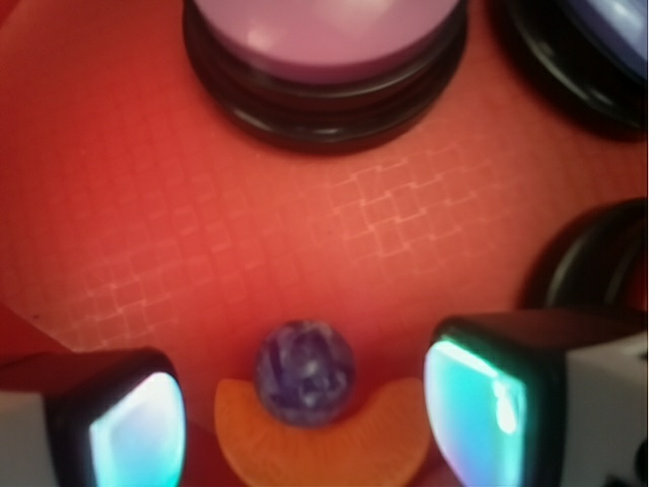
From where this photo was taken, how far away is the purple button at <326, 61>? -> About 2.9in
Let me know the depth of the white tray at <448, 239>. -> No white tray in this image
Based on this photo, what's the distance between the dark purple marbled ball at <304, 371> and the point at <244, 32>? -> About 3.1in
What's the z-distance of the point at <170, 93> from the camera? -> About 4.2in
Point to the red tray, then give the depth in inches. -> <203, 233>, 4.0in
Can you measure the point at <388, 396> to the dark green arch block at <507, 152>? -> No dark green arch block visible
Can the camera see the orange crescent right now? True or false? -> True
